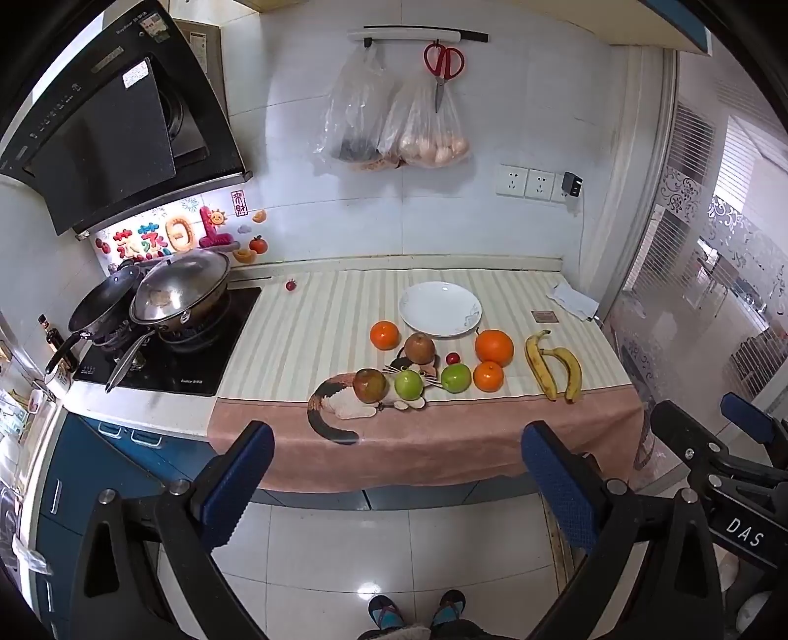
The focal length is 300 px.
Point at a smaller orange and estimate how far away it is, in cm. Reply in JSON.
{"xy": [488, 376], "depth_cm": 57.6}
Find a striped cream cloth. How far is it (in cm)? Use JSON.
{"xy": [302, 336], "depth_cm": 71.7}
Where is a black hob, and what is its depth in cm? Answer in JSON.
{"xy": [173, 372], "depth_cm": 61.7}
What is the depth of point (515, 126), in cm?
60.8
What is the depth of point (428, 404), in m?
0.575
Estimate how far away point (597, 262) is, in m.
0.759
